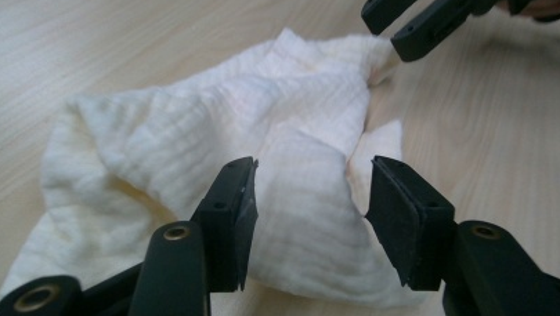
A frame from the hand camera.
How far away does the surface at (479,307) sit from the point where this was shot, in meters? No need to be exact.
The camera is 0.05 meters from the surface at (479,307).
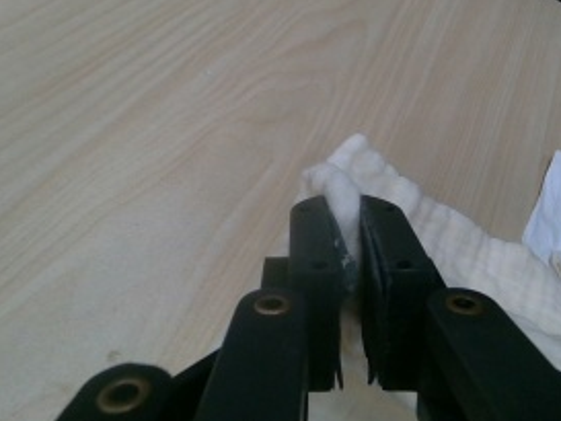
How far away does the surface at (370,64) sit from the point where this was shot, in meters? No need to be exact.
The camera is 0.25 meters from the surface at (370,64).
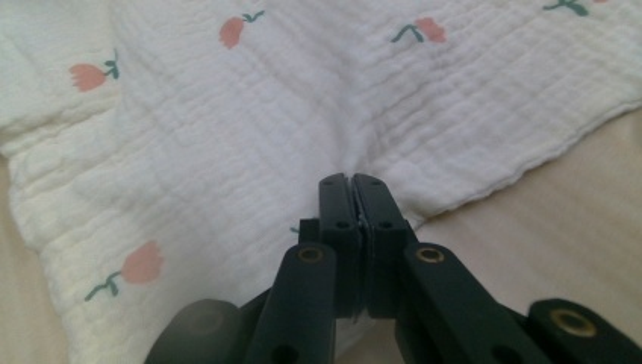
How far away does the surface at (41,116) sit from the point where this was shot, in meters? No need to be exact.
The camera is 0.14 meters from the surface at (41,116).
